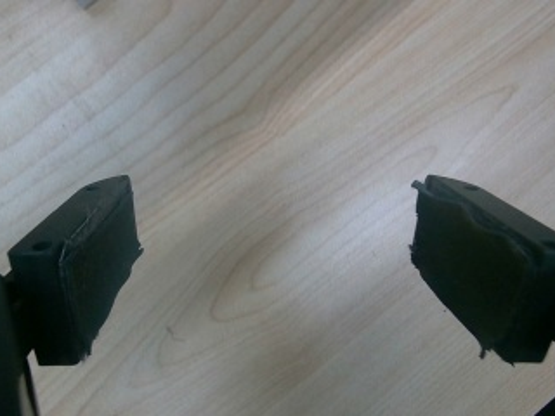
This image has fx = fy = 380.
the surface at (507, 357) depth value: 0.08 m
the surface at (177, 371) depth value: 0.16 m
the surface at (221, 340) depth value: 0.16 m
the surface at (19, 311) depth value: 0.07 m
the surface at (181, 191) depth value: 0.16 m
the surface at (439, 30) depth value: 0.18 m
